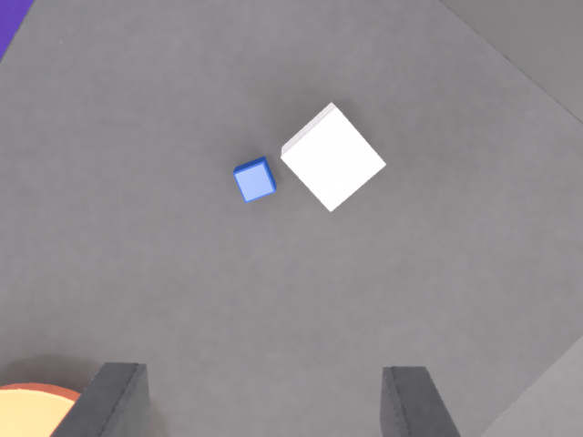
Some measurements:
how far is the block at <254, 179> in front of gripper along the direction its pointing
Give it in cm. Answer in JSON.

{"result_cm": 26.0}

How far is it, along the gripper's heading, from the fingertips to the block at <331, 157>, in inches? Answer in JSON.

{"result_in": 9.5}

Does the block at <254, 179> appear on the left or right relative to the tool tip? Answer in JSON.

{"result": "left"}

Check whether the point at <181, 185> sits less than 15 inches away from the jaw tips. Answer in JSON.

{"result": true}

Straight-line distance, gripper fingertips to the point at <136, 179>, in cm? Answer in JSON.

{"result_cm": 30.8}

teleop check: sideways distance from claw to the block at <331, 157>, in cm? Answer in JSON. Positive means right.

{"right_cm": 3.0}

